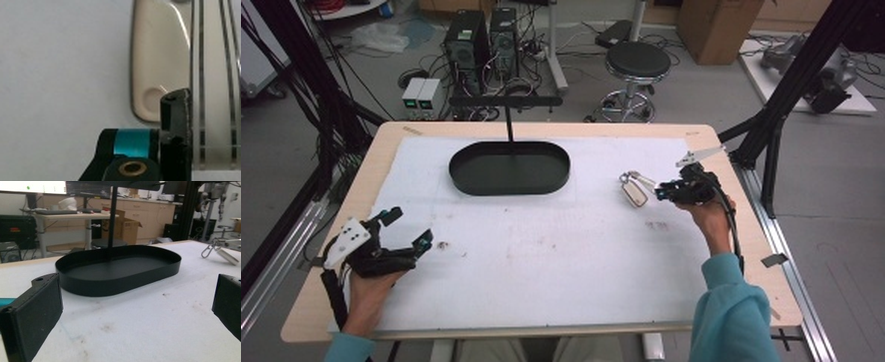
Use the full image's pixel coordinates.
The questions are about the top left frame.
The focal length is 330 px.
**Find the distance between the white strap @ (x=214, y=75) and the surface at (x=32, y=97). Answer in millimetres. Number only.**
124

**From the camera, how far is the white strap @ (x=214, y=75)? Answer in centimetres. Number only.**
8.7

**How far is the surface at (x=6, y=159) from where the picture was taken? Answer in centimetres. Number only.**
17.3

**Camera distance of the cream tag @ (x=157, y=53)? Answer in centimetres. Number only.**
18.0

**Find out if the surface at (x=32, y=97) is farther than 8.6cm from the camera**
Yep

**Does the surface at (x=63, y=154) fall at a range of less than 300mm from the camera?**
Yep

